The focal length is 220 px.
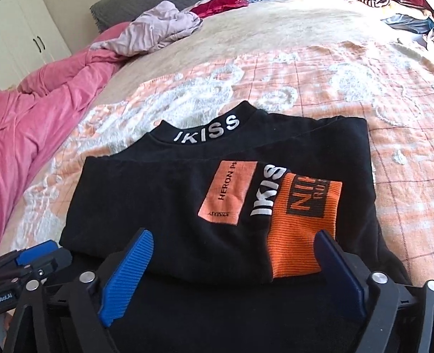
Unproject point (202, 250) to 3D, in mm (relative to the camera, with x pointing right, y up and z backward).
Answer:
(-12, -61, -174)

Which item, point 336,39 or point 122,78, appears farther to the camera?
point 122,78

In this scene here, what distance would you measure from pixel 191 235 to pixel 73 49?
3.013 m

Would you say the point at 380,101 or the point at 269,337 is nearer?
the point at 269,337

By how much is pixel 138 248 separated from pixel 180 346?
0.101 m

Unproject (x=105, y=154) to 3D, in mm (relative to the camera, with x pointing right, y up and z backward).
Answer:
(-201, 39, -358)

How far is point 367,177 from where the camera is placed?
0.156 m

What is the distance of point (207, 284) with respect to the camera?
0.535 ft

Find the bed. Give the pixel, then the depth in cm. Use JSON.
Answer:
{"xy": [414, 138], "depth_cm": 17.3}

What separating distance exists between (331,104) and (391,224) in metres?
0.177

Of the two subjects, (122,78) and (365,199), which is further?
(122,78)

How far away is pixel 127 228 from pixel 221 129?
0.527ft

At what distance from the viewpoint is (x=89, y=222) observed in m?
0.230

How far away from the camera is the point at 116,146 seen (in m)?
0.355

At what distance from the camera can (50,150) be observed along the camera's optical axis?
0.559 metres

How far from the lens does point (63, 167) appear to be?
0.376 m

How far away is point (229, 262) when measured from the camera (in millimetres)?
160

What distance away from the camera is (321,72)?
312 mm
